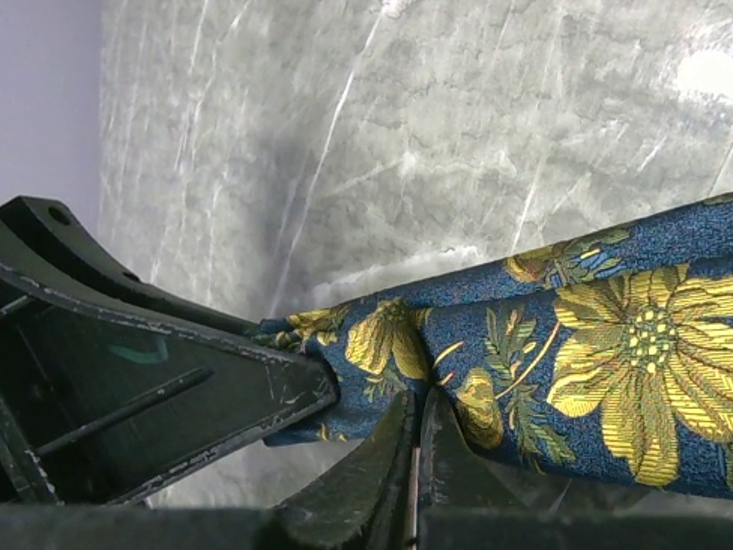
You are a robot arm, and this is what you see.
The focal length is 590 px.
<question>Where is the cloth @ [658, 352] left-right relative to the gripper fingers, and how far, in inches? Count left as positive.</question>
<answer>-1.6</answer>
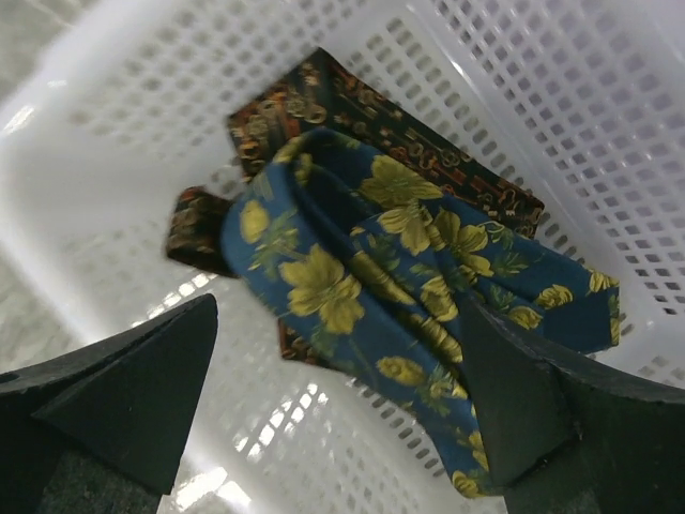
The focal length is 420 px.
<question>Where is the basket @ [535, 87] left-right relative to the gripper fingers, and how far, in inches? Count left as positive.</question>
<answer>-4.2</answer>
